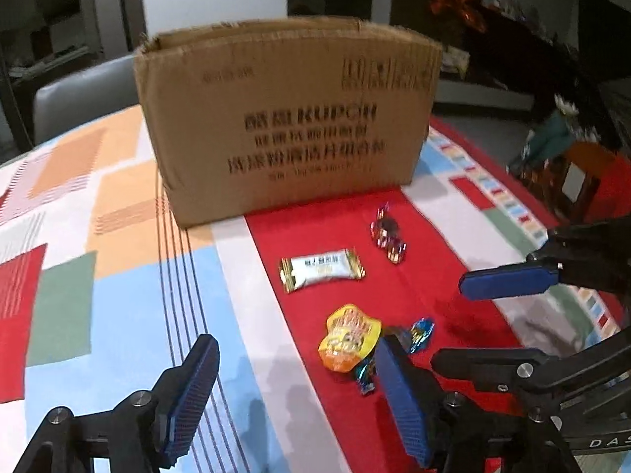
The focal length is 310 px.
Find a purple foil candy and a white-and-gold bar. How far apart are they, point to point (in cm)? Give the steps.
Purple foil candy: at (387, 235), depth ≈ 22.8 cm
White-and-gold bar: at (323, 267), depth ≈ 21.3 cm
Offset across the image ≈ 5.7 cm
Depth offset = 22.8 - 21.3 = 1.5 cm
Distance = sqrt(offset across the image^2 + depth offset^2) = sqrt(5.7^2 + 1.5^2) = 5.9 cm
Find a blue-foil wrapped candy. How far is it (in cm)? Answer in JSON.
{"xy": [419, 331], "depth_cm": 18.2}
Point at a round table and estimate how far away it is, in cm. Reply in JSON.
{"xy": [53, 272], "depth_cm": 21.9}
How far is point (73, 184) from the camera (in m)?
0.311
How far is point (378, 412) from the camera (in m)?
0.157
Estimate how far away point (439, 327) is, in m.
0.192
